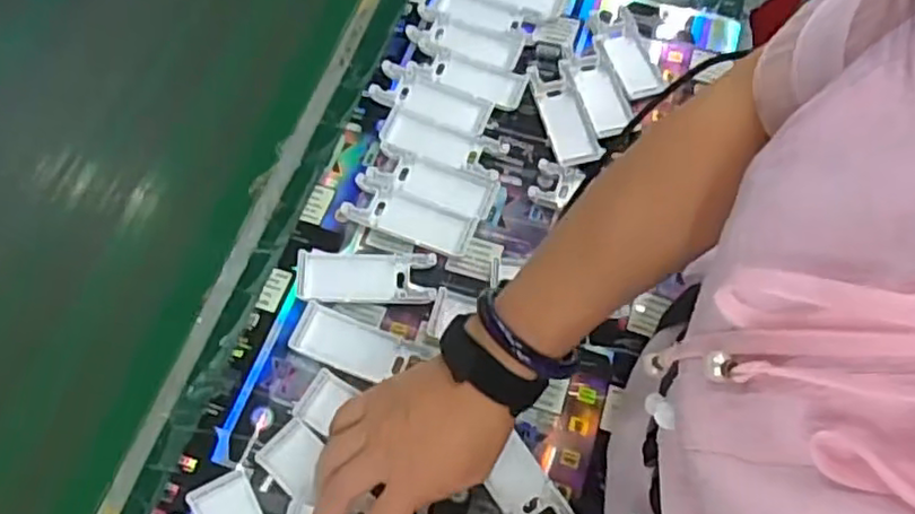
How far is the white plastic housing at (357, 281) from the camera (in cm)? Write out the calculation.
Opposite edges: (295, 280), (434, 286)
Actual size ≈ 10.7 cm
Size in pixels = √((434 - 295)² + (286 - 280)²) = 139 px
Focal length ≈ 720 px
Depth = focal length × actual size / size in pixels = 720 × 10.7 / 139 = 55.4 cm
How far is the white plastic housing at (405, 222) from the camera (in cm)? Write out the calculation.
Opposite edges: (345, 203), (464, 247)
Actual size ≈ 10.3 cm
Size in pixels = √((464 - 345)² + (247 - 203)²) = 127 px
Depth = focal length × actual size / size in pixels = 720 × 10.3 / 127 = 58.4 cm
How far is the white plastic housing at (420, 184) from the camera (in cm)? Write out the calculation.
Opposite edges: (366, 164), (494, 201)
Actual size ≈ 11.0 cm
Size in pixels = √((494 - 366)² + (201 - 164)²) = 133 px
Depth = focal length × actual size / size in pixels = 720 × 11.0 / 133 = 59.5 cm
